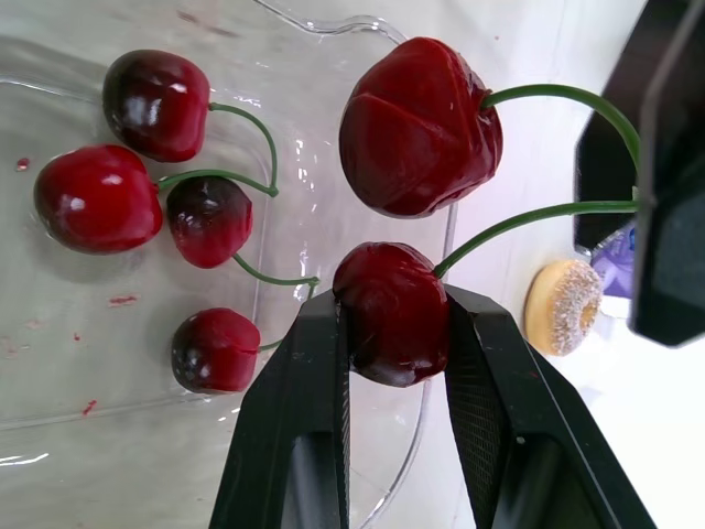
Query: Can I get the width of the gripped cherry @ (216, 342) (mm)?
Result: Around 29 mm across.
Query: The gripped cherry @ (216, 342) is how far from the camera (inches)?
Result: The gripped cherry @ (216, 342) sits about 5.8 in away.
